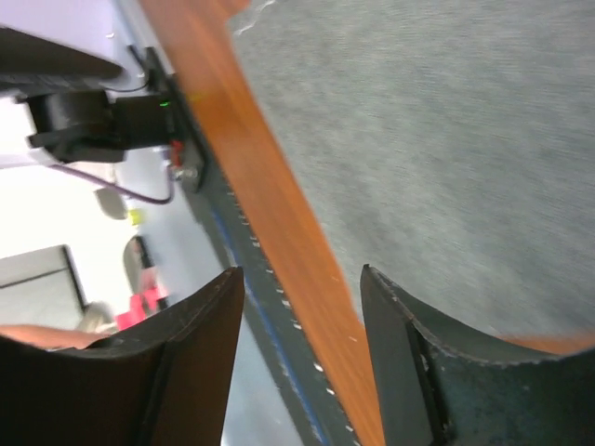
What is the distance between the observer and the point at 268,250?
363 mm

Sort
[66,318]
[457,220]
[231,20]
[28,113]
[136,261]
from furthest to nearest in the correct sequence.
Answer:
[66,318]
[136,261]
[28,113]
[231,20]
[457,220]

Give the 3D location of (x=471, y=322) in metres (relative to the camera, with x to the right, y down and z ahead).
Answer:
(0.084, 0.048, 0.183)

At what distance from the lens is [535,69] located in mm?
132

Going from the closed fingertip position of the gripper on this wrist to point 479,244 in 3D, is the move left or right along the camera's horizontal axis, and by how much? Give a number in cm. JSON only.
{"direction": "right", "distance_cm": 8.2}

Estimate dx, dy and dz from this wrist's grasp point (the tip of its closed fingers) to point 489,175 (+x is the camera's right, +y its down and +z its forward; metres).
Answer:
(0.081, -0.041, 0.007)

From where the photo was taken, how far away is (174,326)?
0.09m

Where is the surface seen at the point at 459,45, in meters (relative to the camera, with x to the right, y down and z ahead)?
(0.065, -0.077, 0.153)

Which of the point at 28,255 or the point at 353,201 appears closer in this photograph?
the point at 353,201

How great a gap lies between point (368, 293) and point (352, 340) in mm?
158

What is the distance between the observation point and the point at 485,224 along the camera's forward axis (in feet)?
0.54

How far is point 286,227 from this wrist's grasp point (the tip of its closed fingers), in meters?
0.17

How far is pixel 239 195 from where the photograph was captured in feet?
1.26

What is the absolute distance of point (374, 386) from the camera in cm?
27.6

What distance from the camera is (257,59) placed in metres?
0.28

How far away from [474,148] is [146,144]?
1.300ft

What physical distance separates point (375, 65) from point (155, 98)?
1.096 ft

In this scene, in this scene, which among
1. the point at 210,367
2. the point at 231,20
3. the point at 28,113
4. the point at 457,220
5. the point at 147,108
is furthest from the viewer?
the point at 147,108

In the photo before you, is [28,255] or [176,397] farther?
[28,255]

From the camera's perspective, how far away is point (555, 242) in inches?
5.58

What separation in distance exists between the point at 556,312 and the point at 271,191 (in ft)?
0.76

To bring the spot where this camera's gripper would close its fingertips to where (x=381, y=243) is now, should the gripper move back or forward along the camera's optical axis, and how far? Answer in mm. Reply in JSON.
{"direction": "forward", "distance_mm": 73}

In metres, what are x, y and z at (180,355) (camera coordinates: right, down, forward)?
(-0.026, 0.026, 0.076)

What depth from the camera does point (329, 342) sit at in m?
0.31

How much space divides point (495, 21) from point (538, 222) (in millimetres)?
80

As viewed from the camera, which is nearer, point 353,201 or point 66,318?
point 353,201
